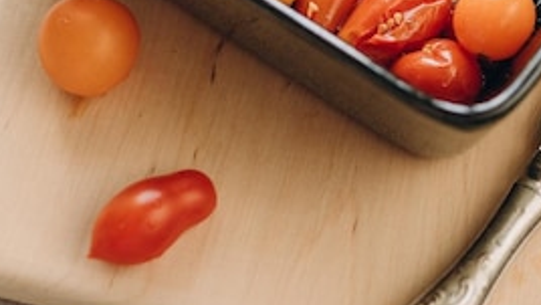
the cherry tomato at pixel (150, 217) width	2.2 cm
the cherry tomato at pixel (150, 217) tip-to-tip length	4.3 cm
